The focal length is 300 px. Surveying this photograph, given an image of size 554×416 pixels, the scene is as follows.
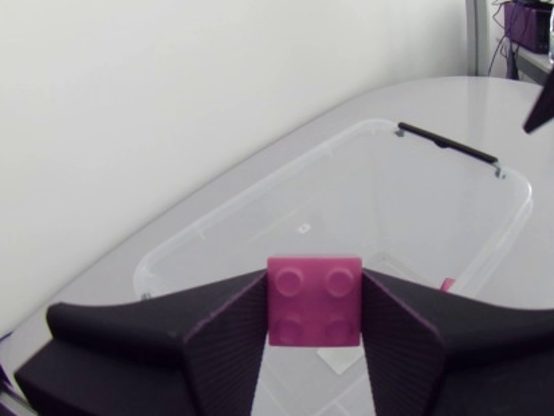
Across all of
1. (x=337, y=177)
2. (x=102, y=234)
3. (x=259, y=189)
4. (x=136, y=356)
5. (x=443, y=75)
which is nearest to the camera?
(x=136, y=356)

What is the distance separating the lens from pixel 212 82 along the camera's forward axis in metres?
0.56

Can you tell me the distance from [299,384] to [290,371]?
2.0cm

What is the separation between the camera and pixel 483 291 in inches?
11.42

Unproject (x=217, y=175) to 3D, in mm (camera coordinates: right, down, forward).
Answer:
(-130, -71, 654)

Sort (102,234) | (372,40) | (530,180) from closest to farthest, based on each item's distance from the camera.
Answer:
(530,180) < (102,234) < (372,40)

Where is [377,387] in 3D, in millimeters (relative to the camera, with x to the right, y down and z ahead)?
(27, 52, 73)

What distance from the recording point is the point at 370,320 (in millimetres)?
81

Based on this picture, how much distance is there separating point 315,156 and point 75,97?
17.14 inches

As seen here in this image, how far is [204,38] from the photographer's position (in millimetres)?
504

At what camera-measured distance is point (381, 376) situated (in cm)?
7.0

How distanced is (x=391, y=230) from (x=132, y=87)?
1.590 feet

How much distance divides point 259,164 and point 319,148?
36.2 centimetres

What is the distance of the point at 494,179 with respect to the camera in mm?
202

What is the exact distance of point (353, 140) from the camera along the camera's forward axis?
295mm

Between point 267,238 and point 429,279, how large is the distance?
0.695 ft

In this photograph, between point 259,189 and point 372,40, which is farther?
point 372,40

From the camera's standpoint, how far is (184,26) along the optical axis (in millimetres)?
471

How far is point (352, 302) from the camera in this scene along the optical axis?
0.09 meters

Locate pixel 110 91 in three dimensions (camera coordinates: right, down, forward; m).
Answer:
(-0.299, -0.197, 0.452)

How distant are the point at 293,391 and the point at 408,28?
101.2 cm
